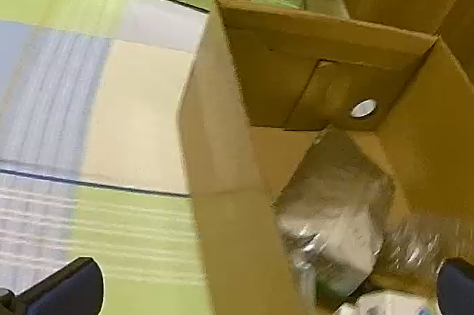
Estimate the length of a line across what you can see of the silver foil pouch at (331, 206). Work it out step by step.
Real size ≈ 8.6 cm
Edge pixels: (295, 170), (377, 254)
Apparent size = √((377 − 295)² + (254 − 170)²) = 117 px
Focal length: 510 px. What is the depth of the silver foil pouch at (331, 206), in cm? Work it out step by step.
Distance from the camera = focal length × real size ÷ apparent size = 510 × 8.6 ÷ 117 = 37.5 cm
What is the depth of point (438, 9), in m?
0.863
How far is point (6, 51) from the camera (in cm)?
41.9
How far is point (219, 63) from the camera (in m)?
0.326
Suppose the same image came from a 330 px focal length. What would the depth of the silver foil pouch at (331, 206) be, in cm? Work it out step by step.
Distance from the camera = focal length × real size ÷ apparent size = 330 × 8.6 ÷ 117 = 24.3 cm
